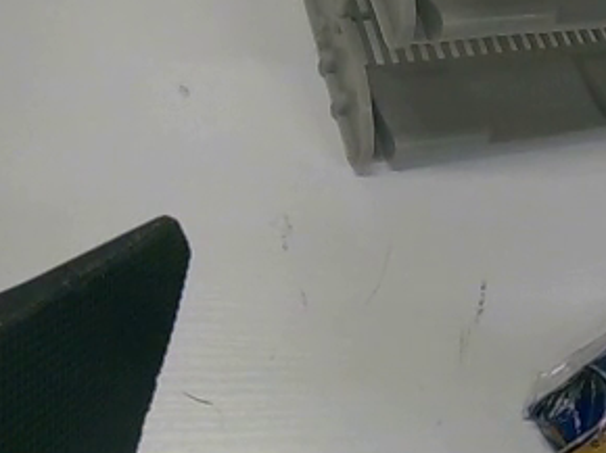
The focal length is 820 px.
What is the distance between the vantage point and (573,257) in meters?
0.441

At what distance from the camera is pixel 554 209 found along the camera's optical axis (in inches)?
17.85

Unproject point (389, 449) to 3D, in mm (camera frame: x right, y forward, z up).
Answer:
(41, 388, -102)

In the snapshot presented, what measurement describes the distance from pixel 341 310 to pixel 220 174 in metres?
0.097

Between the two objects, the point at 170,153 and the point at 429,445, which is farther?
the point at 170,153

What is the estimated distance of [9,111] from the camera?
44.9 centimetres

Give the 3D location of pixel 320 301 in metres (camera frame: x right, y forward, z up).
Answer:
(0.010, 0.417, -0.037)

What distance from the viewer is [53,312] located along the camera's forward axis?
4.27 inches

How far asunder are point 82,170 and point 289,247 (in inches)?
4.38

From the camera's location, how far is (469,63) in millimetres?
483

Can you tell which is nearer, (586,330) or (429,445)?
(429,445)

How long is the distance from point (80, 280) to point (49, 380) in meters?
0.014

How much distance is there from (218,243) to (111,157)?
0.073m

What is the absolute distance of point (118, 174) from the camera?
0.438 meters

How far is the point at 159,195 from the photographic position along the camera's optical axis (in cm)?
43.5

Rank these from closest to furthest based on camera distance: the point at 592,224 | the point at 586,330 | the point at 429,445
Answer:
the point at 429,445 → the point at 586,330 → the point at 592,224

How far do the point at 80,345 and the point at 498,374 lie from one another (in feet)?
1.063

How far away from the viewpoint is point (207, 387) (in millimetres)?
394

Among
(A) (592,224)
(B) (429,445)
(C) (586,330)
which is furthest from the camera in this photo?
(A) (592,224)

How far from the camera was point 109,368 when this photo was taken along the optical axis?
0.125 meters

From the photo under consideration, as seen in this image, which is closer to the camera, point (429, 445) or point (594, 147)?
point (429, 445)

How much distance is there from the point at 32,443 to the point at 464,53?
42.4cm

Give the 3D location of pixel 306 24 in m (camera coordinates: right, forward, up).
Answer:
(0.002, 0.495, 0.123)
